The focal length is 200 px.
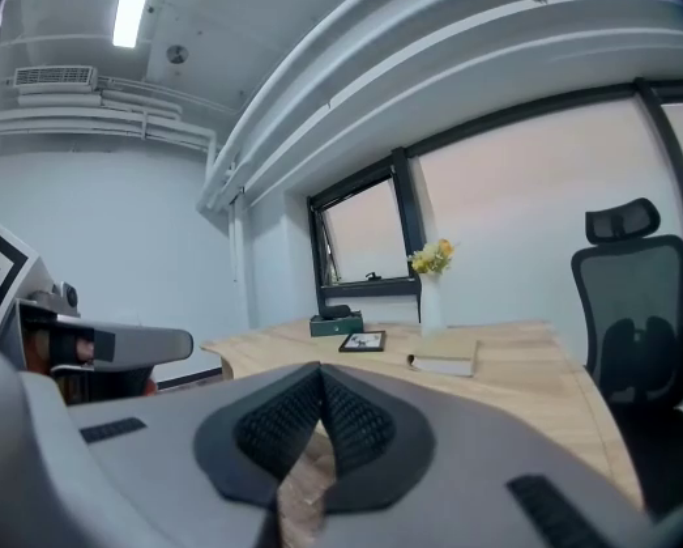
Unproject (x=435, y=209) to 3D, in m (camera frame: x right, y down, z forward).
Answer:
(0.583, -0.391, 1.131)

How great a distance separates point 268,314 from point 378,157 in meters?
1.656

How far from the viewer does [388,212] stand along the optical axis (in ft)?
4.590

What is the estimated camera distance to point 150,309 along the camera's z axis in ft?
4.687

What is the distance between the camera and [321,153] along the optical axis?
1261 millimetres

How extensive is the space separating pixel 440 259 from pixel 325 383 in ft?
1.968

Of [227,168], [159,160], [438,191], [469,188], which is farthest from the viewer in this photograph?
[159,160]

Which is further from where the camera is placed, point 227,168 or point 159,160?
point 159,160

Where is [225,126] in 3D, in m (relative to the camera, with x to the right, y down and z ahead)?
(-1.450, -1.893, 1.902)

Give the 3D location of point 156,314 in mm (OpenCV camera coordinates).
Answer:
(-1822, 413, 1461)

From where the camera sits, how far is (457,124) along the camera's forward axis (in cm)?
91.6

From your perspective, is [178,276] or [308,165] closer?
[308,165]

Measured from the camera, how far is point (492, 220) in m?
0.924

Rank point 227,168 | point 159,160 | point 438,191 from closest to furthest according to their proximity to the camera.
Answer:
point 438,191
point 227,168
point 159,160

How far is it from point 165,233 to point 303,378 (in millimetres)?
2401

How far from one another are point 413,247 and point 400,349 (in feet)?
2.351

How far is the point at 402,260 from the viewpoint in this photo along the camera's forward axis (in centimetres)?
139.5

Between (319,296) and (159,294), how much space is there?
5.323 ft

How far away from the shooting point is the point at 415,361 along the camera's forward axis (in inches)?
17.91

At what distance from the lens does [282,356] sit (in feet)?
2.130

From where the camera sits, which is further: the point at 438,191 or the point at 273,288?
the point at 273,288

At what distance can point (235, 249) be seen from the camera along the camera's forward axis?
180.3 centimetres

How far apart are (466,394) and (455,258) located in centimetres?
92.8
